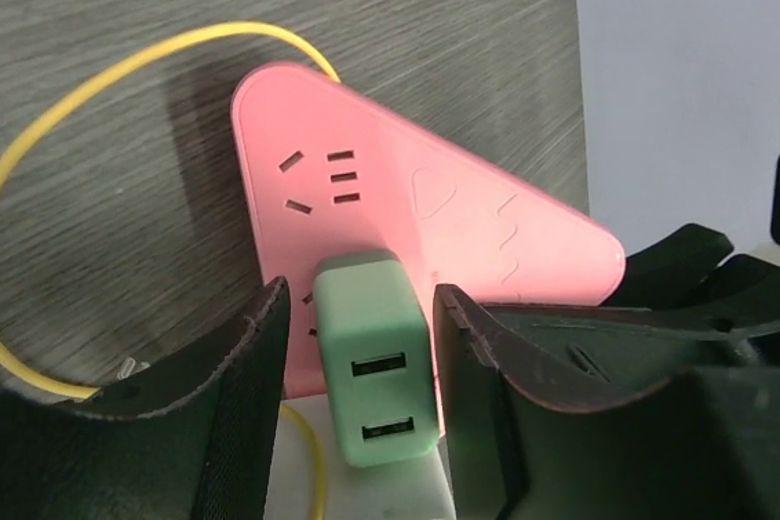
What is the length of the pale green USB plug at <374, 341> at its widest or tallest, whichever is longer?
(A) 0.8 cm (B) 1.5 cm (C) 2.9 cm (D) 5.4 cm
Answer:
(D) 5.4 cm
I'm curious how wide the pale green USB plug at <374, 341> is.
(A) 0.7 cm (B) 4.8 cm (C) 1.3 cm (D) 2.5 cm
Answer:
(D) 2.5 cm
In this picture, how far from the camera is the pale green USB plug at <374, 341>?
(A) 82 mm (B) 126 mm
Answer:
(B) 126 mm
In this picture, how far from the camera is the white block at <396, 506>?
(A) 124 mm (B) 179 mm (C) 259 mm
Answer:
(A) 124 mm
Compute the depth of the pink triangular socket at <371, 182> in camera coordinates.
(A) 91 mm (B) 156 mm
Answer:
(B) 156 mm
